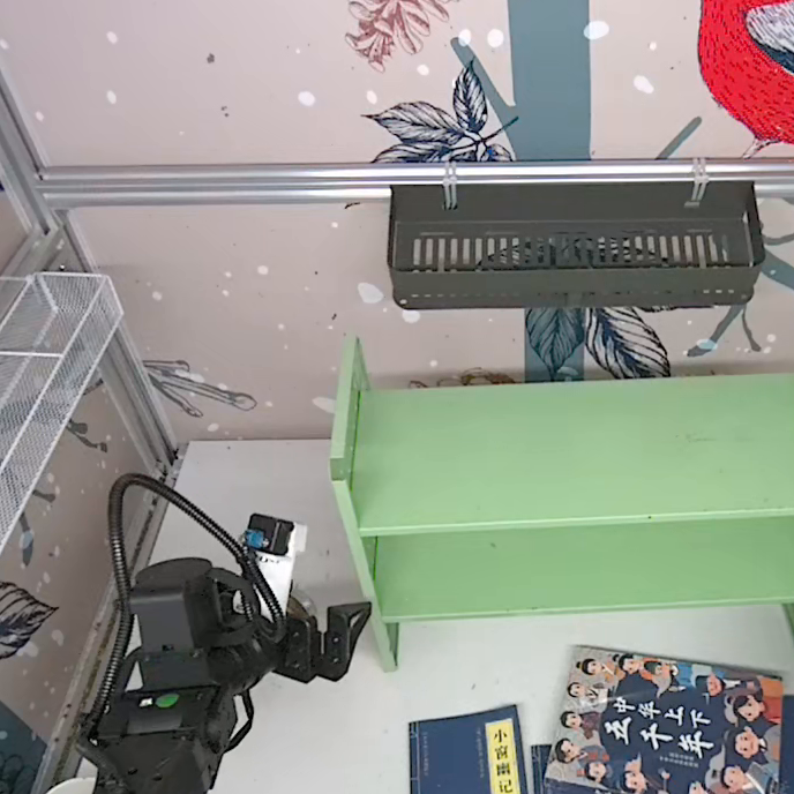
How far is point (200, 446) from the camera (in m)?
1.229
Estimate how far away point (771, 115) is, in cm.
92.2
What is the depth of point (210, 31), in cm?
85.1
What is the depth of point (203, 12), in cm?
82.5
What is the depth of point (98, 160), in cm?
91.0
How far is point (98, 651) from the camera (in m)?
1.071
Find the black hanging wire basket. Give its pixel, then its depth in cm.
(591, 245), 107.4 cm
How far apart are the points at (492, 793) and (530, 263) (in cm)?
64.0
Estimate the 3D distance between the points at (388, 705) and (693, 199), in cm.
67.1
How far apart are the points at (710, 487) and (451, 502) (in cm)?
24.8
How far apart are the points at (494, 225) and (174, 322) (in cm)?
45.8
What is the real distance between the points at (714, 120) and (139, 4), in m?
0.606
